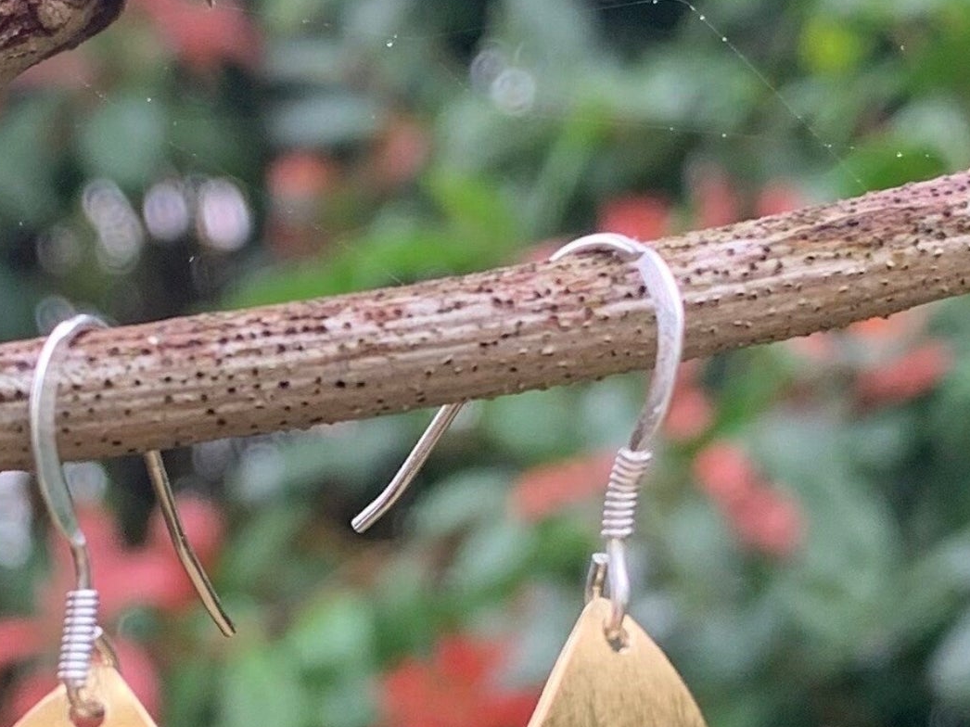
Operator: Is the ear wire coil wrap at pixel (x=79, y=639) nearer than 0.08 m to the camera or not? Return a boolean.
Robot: false
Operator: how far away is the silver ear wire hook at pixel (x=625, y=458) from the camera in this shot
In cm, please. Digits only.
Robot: 14.7
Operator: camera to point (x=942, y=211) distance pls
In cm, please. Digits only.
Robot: 13.7
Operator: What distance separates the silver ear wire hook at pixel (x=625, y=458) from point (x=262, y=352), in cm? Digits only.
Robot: 2.4
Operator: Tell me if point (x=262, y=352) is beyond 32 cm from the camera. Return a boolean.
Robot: false
